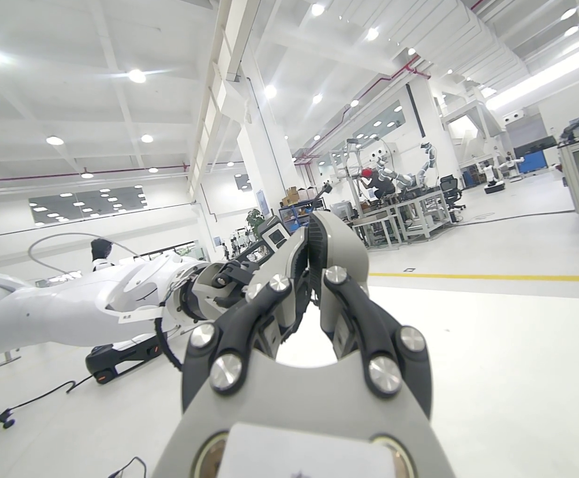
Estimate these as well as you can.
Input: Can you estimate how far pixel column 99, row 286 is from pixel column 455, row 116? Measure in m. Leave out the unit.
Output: 8.84
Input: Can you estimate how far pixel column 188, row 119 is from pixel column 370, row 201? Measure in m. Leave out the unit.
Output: 5.91
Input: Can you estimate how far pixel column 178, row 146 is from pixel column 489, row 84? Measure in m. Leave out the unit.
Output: 10.41
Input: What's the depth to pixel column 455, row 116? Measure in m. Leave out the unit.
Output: 5.93
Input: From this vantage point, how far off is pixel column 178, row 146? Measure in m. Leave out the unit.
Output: 7.25
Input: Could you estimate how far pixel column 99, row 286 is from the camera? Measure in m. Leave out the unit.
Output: 0.32
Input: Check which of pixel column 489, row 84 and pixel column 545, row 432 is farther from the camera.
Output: pixel column 489, row 84
